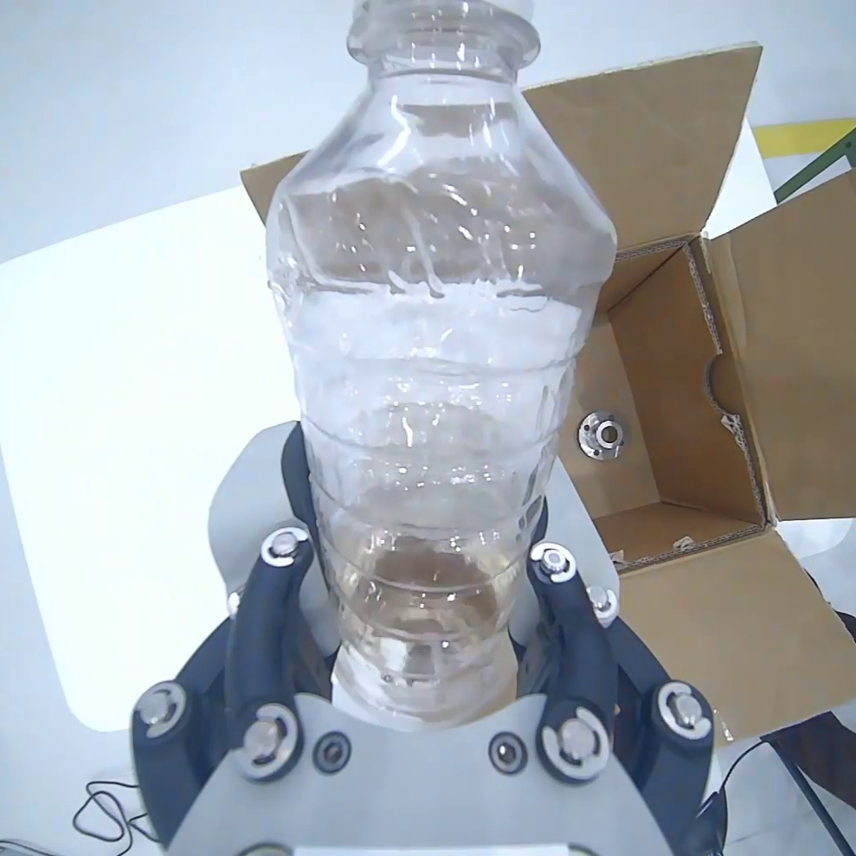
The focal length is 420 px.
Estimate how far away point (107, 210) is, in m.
1.073
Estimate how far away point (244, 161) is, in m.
1.075
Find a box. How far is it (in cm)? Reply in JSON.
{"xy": [749, 357], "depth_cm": 30.2}
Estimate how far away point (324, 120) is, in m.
1.078
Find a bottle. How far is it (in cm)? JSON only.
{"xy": [441, 255], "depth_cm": 6.7}
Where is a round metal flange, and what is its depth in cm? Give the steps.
Position in the image: (602, 436)
Endpoints: (584, 419), (619, 454)
Size in the image = √((619 - 584)² + (454 - 419)²) = 49 px
Actual size ≈ 5.8 cm
Depth = focal length × actual size / size in the image = 420 × 5.8 / 49 = 49.7 cm
